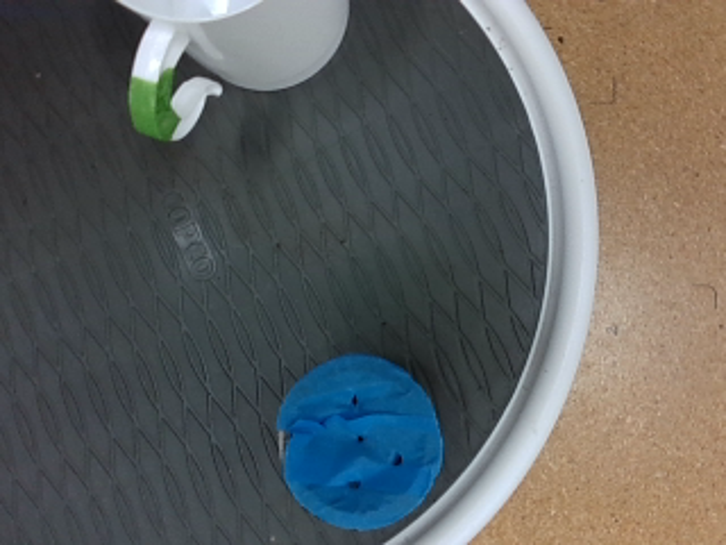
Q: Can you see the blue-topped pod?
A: yep
